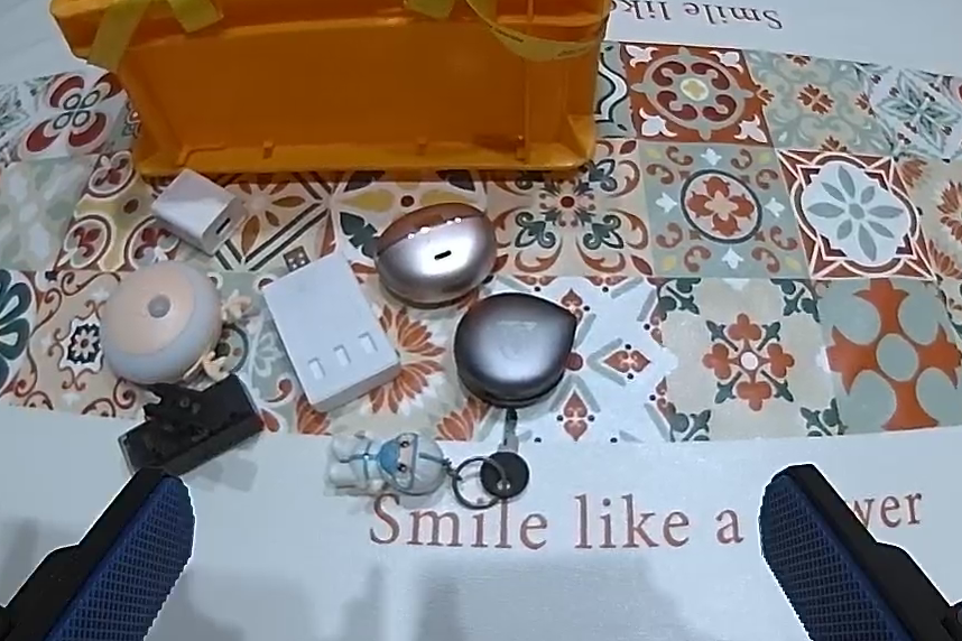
From the camera's viewpoint, the farther of the white charger cube and the orange crate is the white charger cube.
The real-world width of the white power bank is close to 2 inches.
Seen from the camera, the black clip lies at a depth of 12 inches.
The 3D distance between the astronaut keychain located at (391, 463) and the white power bank located at (332, 349) comes to 3 inches.
In the real scene, the peach dome located at (164, 335) and the white charger cube located at (195, 212) are separated by 3 inches, point to point.
